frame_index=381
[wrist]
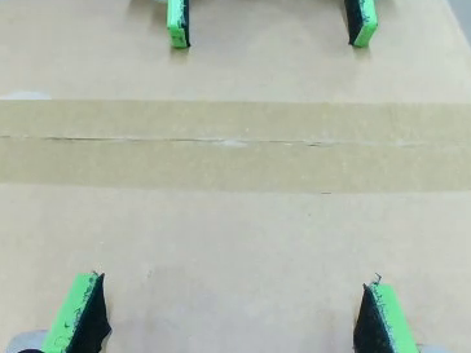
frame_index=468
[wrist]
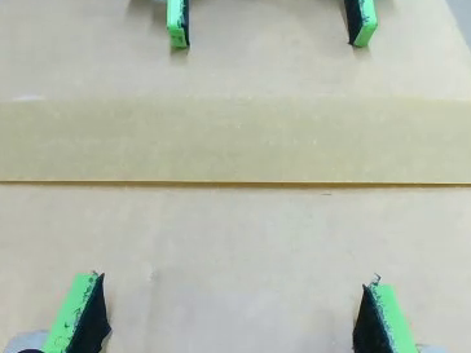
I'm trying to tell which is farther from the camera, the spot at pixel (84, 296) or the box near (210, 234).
The box near (210, 234).
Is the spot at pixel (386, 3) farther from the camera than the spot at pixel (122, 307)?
Yes.
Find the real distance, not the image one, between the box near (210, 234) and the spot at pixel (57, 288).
Approx. 6 cm.
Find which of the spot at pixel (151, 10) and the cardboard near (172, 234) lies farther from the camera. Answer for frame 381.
The spot at pixel (151, 10).
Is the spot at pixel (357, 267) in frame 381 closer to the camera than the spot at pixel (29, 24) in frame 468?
Yes.
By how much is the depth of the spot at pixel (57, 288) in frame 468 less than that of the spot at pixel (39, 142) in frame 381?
5 cm.
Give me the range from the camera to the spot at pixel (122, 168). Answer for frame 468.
Approx. 18 cm.
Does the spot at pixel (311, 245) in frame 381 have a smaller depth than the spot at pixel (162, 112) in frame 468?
Yes.
